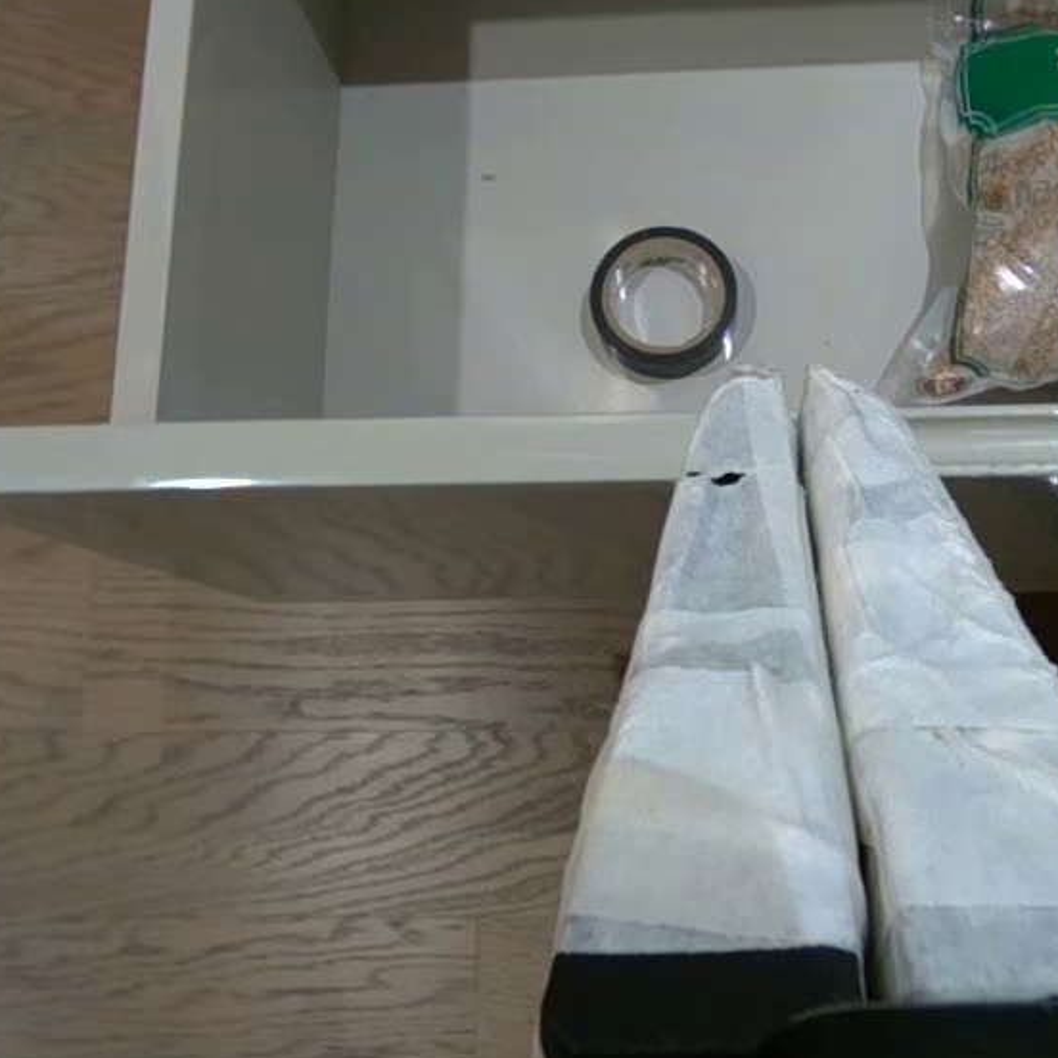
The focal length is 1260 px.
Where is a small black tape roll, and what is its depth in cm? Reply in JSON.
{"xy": [650, 248], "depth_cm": 54.8}
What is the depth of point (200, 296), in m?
0.432
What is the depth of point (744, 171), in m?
0.569
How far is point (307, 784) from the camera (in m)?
0.900
